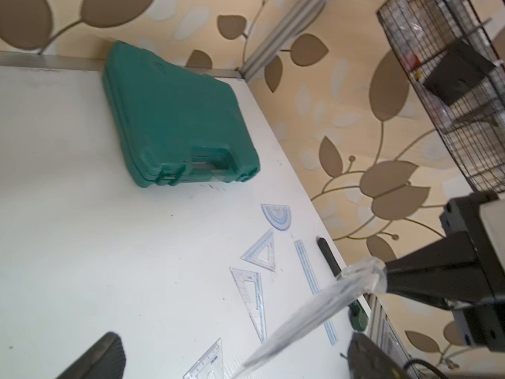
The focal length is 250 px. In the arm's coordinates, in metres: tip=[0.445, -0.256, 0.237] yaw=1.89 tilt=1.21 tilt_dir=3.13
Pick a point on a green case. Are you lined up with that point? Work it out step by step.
Green case: pixel (184, 134)
Where the gripper would land if lowered straight down: (82, 373)
Error right in the picture: about 0.026 m
Error up in the picture: about 0.272 m
Picture right, in the arm's axes = (cos(yaw), sin(yaw)) = (cos(1.89), sin(1.89)) = (-0.314, 0.949)
Picture up, in the arm's axes = (-sin(yaw), cos(yaw)) = (-0.949, -0.314)
Move = error right * picture right + error up * picture up = 0.026 * (-0.314, 0.949) + 0.272 * (-0.949, -0.314) = (-0.266, -0.061) m
Target = tip + move = (0.445, -0.256) + (-0.266, -0.061) = (0.179, -0.317) m
Length of the move = sqrt((-0.266)^2 + (-0.061)^2) = 0.273 m
Lined up (within 0.02 m)? 0.273 >= 0.02, so no
